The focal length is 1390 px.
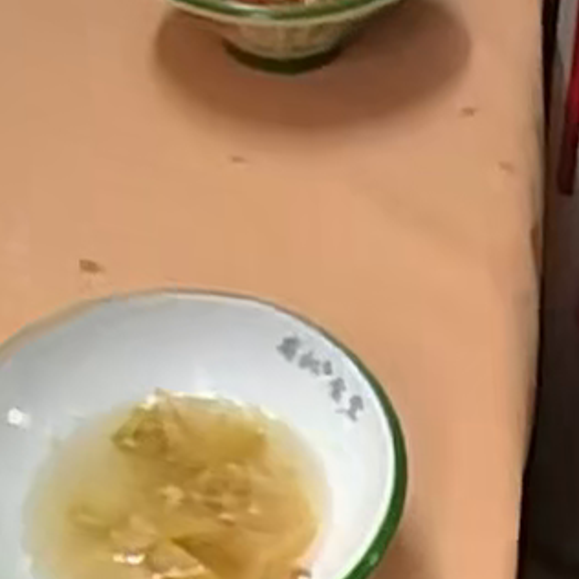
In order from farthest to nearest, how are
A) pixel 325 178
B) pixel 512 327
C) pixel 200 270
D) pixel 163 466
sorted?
pixel 200 270 → pixel 325 178 → pixel 512 327 → pixel 163 466

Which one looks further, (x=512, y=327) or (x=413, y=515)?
(x=512, y=327)

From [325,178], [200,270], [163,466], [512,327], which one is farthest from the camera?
[200,270]

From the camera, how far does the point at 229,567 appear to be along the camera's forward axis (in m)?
0.555

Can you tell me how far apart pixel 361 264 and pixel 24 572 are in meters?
0.350

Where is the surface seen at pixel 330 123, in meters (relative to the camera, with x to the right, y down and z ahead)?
(0.024, -0.099, 0.841)

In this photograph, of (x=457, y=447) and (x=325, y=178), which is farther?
(x=325, y=178)

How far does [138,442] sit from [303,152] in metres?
0.266

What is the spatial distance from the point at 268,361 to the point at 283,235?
245mm

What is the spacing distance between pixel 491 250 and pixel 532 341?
77mm

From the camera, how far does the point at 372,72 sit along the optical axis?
2.761 feet

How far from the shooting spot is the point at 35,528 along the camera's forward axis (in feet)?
1.877

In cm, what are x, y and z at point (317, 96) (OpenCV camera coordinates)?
(1.7, -11.6, 84.8)

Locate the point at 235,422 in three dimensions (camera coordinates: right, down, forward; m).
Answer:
(-0.024, 0.059, 0.612)

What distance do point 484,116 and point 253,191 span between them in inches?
5.54

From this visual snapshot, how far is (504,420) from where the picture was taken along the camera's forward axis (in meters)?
0.667

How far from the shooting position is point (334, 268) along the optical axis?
852 mm

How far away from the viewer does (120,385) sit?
0.619 metres

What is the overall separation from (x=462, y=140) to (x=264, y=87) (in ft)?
0.423

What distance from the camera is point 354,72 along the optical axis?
0.841 m

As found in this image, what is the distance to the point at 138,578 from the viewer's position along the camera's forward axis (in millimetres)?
553

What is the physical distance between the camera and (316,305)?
879mm
